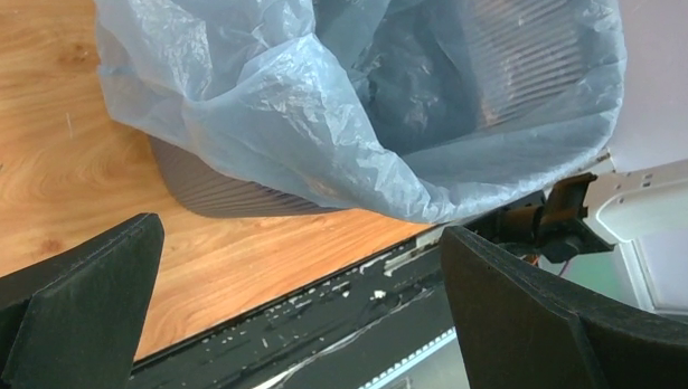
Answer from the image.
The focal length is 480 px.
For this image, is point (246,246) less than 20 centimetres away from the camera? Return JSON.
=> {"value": false}
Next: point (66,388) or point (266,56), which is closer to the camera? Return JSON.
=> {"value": "point (66,388)"}
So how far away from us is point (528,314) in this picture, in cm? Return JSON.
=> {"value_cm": 9.5}
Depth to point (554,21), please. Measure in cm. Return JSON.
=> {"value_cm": 31.8}
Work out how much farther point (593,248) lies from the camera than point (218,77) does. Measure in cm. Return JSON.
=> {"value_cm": 38.3}
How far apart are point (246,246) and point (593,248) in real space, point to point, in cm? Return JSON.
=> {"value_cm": 38.1}
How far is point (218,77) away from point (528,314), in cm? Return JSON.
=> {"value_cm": 13.3}
